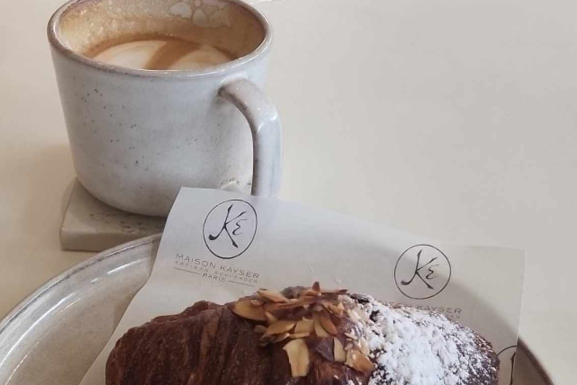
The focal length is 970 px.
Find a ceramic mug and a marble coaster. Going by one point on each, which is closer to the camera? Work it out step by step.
Ceramic mug: at (168, 103), depth: about 40.1 cm
Marble coaster: at (100, 224), depth: about 44.2 cm
Compare the depths: 40.1 < 44.2
Answer: ceramic mug
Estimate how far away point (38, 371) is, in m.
0.368
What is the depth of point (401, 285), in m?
0.397
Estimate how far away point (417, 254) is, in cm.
40.0
